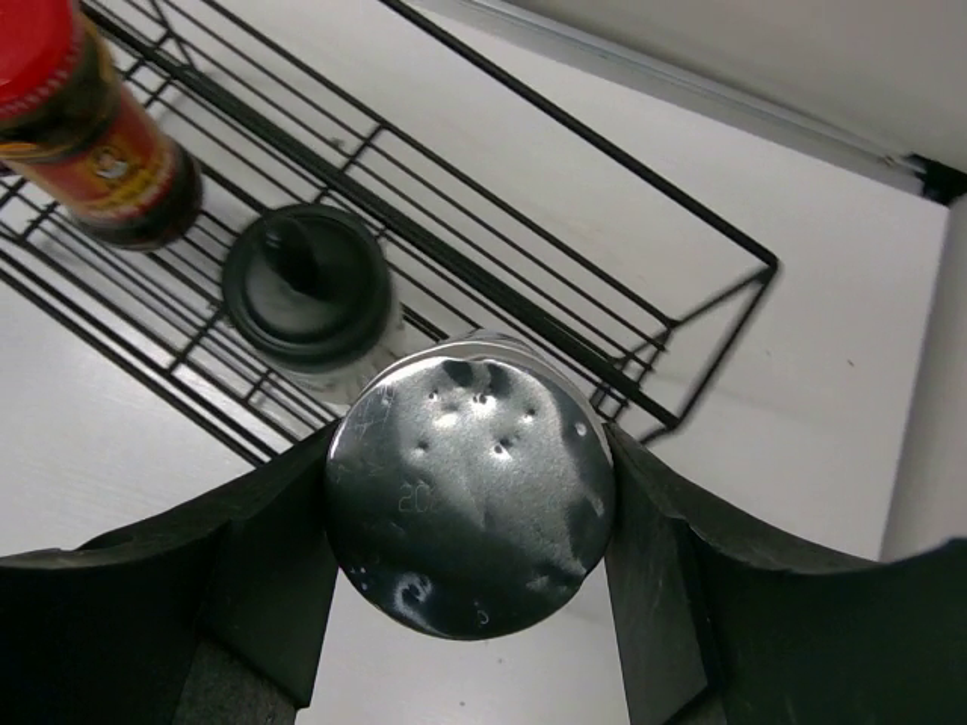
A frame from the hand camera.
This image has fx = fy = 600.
The range from the camera to the black cap at [307, 287] is 0.21 meters.
Measured across, the silver lid at [472, 476] comes to 0.06 meters.
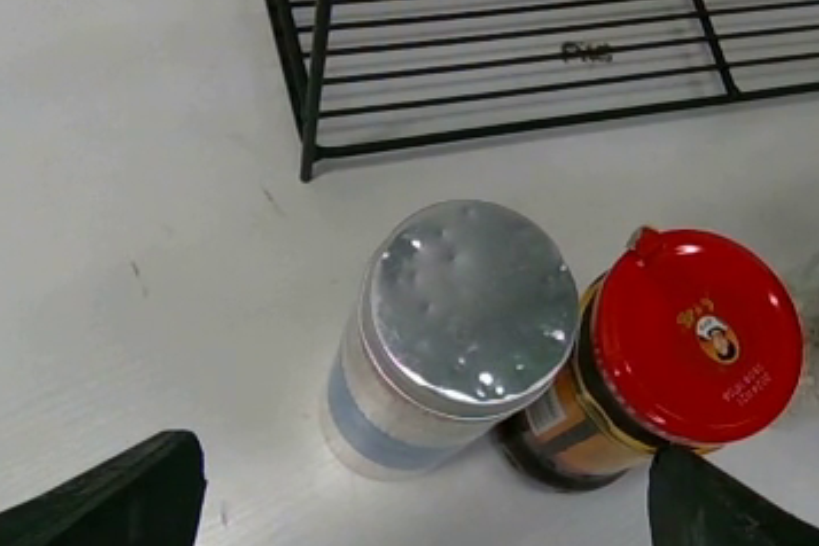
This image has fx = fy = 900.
The range from the camera to the silver lid at [469, 315] is 0.23 meters.
Measured across, the red cap at [698, 336] comes to 0.06 meters.
